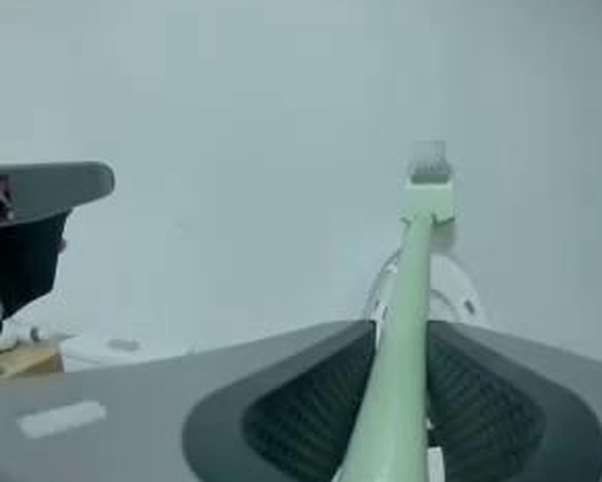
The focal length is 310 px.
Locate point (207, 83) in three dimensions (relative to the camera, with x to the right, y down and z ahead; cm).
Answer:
(-31.7, -47.5, 93.1)

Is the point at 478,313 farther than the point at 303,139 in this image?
No

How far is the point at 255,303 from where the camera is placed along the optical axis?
94.9 cm

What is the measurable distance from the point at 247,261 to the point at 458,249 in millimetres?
632

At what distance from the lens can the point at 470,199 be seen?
0.87 metres

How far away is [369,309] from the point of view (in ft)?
2.69

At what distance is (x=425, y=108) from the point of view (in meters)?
0.87

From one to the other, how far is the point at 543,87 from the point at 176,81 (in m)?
1.30

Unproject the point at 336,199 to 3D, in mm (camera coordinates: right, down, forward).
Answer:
(100, -119, 911)

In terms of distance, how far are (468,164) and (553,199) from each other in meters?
0.36

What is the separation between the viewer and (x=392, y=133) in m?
0.88

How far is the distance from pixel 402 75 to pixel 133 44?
3.081ft

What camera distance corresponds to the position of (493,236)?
86.8 centimetres

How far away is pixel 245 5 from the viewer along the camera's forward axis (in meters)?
0.90

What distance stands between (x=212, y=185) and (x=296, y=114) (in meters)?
0.33

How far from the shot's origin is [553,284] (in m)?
0.85

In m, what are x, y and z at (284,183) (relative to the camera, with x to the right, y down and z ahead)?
(-0.052, -0.167, 0.923)

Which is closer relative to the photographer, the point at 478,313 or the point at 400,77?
the point at 478,313

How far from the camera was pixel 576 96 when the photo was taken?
31.28 inches

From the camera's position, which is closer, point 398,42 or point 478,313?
point 478,313

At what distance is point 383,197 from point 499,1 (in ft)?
3.09
